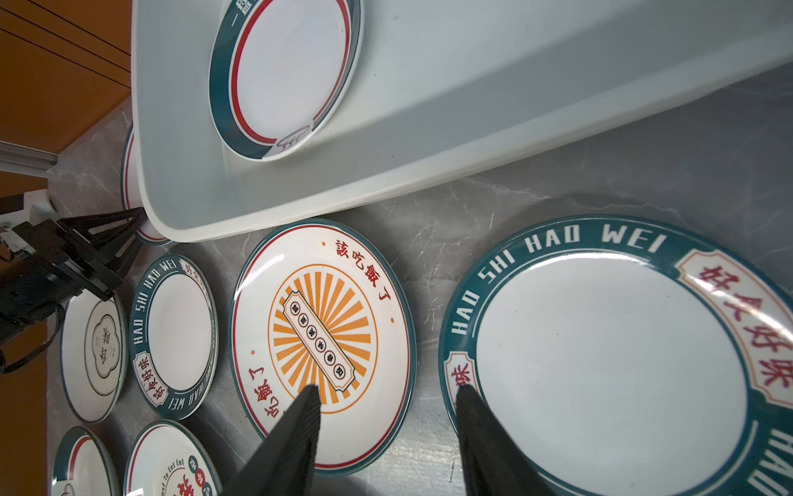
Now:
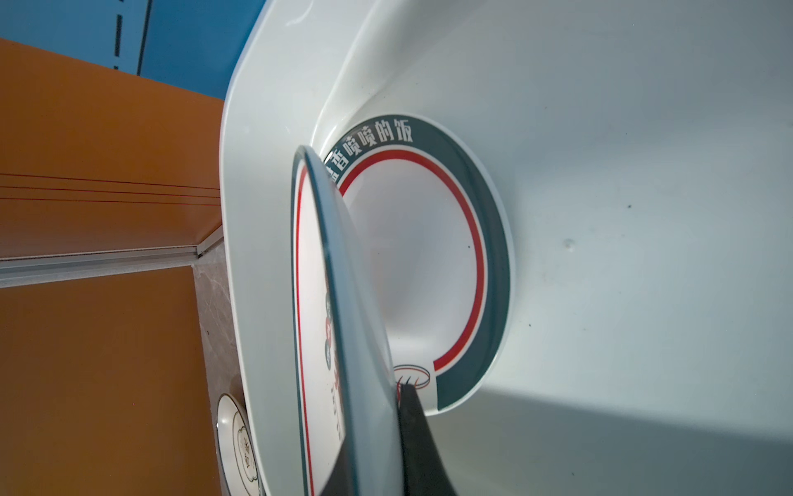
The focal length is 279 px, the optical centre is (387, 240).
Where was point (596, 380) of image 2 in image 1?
[406, 89]
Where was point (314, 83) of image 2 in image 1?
out of view
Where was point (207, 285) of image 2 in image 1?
[72, 184]
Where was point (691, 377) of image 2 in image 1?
[443, 64]
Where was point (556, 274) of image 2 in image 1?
[390, 34]
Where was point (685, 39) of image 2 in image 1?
out of view
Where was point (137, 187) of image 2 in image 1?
[11, 1]
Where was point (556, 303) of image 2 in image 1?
[389, 51]
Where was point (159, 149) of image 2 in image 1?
out of view
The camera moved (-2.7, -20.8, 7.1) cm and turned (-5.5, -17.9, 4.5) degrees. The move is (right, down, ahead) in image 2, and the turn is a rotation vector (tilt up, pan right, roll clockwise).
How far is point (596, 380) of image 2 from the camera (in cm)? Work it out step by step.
Same point in image 1: (406, 89)
Lens distortion: small, but non-square pixels can throw off triangulation
Depth: about 13.6 cm
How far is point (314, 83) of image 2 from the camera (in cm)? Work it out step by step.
Same point in image 1: out of view, so can't triangulate
Depth: about 20.4 cm
